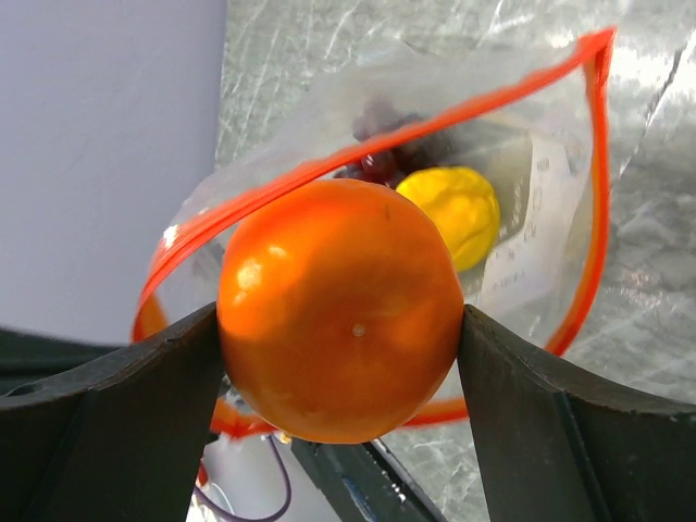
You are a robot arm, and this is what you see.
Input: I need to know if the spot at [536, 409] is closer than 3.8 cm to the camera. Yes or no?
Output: No
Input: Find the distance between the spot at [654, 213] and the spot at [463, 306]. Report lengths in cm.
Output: Roughly 14.2 cm in a straight line.
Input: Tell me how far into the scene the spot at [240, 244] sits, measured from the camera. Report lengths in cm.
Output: 11.6 cm from the camera.
